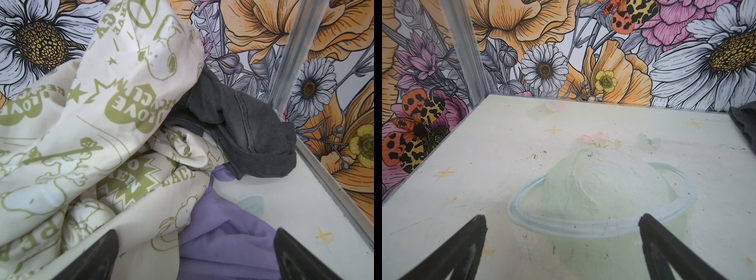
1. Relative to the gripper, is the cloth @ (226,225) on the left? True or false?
false
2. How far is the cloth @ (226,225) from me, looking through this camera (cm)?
16.7
